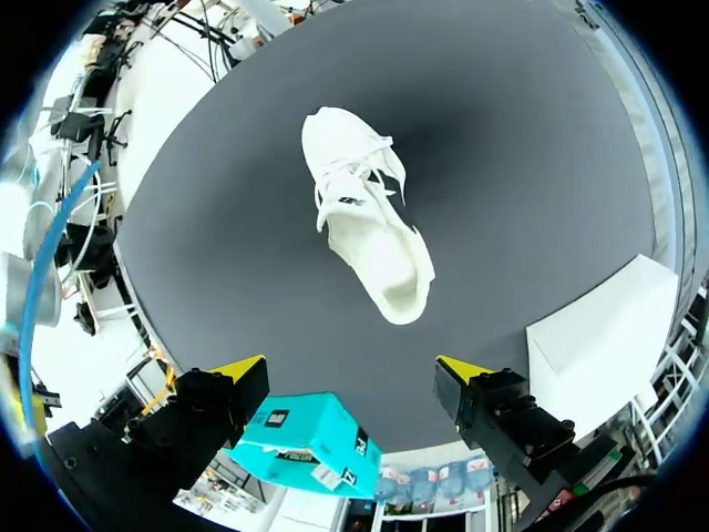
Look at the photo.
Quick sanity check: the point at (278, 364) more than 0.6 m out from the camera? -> No.
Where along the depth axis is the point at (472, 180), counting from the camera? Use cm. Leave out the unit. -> 27.6
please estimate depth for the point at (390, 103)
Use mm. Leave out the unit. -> 266
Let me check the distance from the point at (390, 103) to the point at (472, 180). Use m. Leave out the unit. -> 0.158
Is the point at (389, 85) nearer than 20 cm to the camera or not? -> No.
